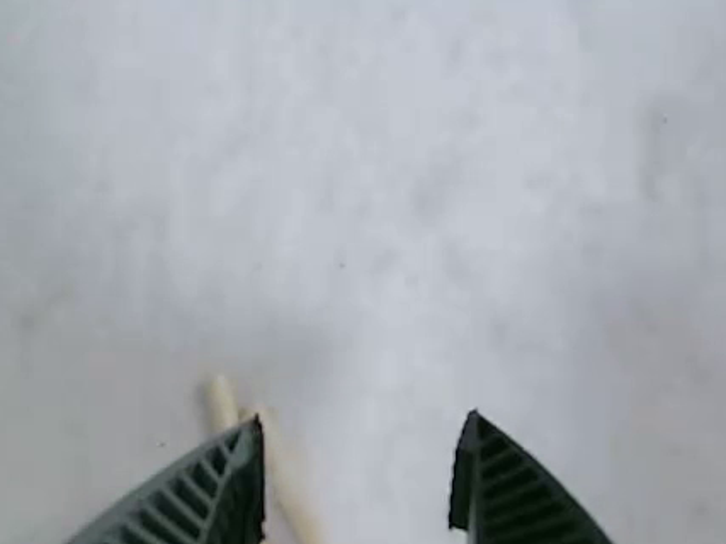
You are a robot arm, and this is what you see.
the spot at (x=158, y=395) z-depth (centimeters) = 16
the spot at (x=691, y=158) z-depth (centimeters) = 16
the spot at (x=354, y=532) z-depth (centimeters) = 15
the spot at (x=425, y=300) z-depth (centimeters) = 16
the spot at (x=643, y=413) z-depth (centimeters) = 16
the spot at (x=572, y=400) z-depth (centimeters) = 16
